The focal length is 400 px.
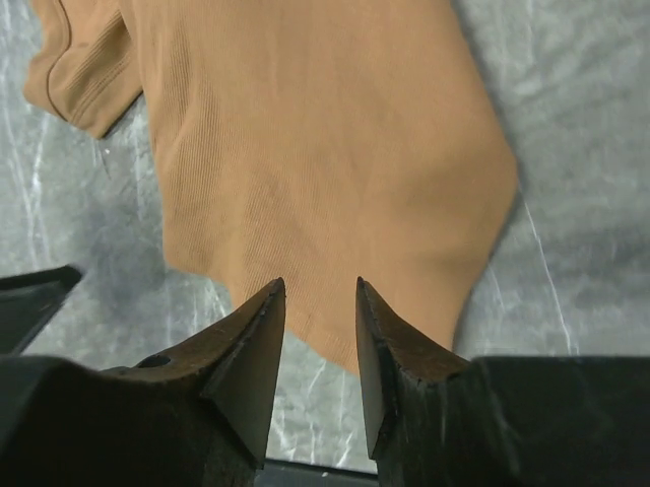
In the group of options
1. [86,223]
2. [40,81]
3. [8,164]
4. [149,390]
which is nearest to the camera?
[149,390]

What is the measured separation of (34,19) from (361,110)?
297mm

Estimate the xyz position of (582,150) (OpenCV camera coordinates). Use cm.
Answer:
(9.9, -3.6, 15.7)

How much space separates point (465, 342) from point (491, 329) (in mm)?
15

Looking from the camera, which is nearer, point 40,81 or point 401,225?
point 401,225

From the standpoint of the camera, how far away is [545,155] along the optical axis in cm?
16.4

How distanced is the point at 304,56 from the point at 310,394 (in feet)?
0.667

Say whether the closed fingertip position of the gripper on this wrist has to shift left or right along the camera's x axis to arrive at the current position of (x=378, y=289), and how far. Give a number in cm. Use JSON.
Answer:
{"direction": "right", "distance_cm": 3.0}

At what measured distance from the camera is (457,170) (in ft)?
0.597

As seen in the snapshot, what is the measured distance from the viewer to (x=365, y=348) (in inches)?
4.44

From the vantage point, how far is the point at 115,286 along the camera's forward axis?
34.4 centimetres

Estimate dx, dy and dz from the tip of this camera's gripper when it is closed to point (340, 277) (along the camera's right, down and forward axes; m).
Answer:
(0.010, 0.002, 0.078)

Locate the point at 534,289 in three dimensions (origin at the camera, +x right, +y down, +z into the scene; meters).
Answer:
(0.090, 0.022, 0.178)

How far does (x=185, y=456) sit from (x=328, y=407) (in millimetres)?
208

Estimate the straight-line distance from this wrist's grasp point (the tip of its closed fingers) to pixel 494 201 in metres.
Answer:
0.088

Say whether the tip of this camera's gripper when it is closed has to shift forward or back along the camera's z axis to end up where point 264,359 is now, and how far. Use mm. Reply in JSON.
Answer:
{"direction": "back", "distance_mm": 38}

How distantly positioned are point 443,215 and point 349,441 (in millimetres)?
159

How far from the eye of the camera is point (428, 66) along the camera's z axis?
0.179m

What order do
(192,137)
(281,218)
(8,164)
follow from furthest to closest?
1. (8,164)
2. (192,137)
3. (281,218)

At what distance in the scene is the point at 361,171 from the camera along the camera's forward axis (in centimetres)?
20.6

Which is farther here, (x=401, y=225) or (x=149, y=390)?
(x=401, y=225)

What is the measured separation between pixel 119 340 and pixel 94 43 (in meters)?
0.246

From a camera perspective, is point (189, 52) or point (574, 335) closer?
point (574, 335)

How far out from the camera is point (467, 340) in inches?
7.82

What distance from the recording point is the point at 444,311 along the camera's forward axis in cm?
20.1

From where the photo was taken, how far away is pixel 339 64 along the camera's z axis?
0.199 m

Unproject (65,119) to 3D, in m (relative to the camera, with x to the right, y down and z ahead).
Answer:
(-0.198, -0.091, 0.293)
